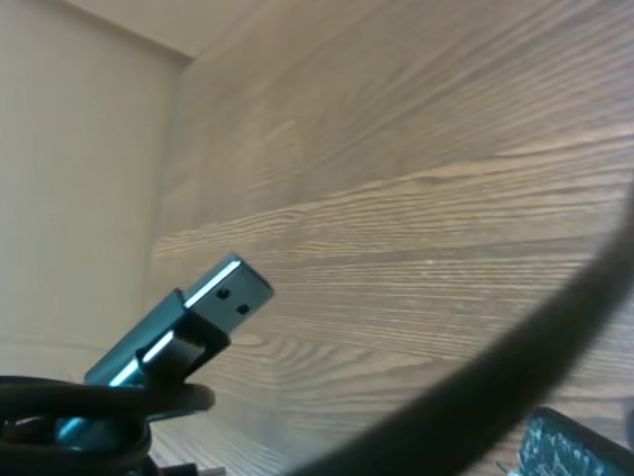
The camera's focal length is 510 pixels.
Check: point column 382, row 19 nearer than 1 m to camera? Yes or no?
yes

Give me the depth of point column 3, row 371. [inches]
Roughly 32.6 in from the viewpoint.

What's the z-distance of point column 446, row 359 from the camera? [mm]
About 405 mm.

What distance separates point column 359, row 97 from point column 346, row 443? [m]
Best guess: 0.358 m.

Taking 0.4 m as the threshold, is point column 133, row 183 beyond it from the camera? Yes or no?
yes

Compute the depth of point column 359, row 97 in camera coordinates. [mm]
Depth: 567 mm.

